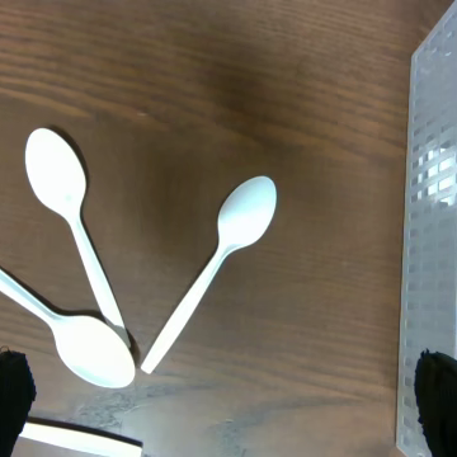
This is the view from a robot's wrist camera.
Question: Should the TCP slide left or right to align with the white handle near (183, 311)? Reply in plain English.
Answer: Pretty sure it's left.

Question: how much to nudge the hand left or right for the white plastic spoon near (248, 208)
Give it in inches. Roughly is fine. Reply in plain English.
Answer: Just about 1 inch to the right.

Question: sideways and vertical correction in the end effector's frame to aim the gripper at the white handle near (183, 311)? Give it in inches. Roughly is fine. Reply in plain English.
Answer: It's 1 inch left and 4 inches down in the gripper's frame.

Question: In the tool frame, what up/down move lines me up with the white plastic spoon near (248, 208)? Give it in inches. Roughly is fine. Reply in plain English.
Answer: You'd move 2 inches down.

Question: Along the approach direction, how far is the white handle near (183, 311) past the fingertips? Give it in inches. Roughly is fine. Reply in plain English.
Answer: About 7 inches, forward only.

